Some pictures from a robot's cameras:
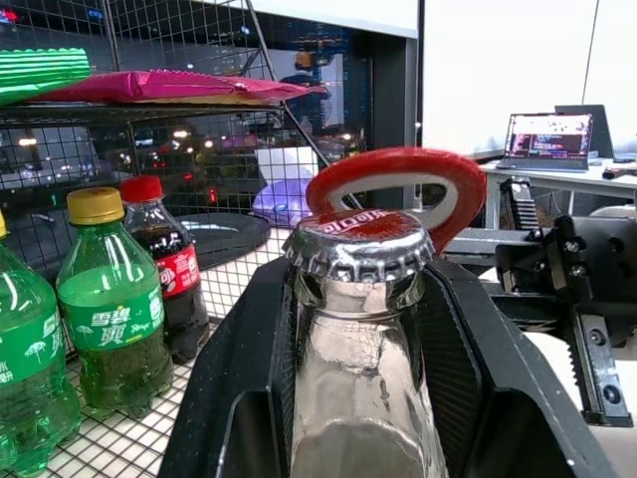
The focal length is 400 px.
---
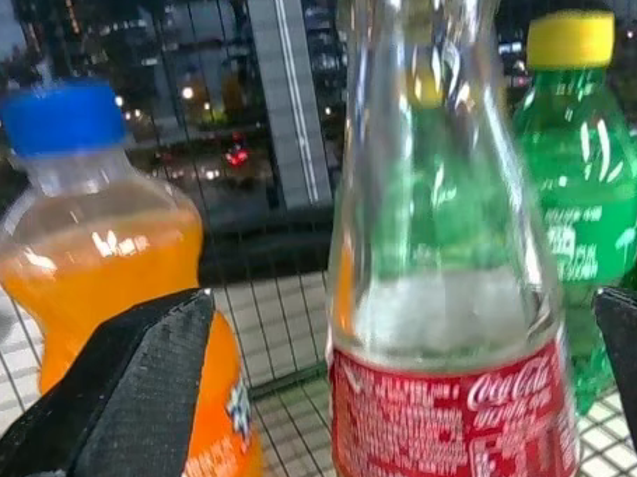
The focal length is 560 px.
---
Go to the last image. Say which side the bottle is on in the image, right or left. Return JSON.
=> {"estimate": "right"}
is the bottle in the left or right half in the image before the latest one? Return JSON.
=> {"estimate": "left"}
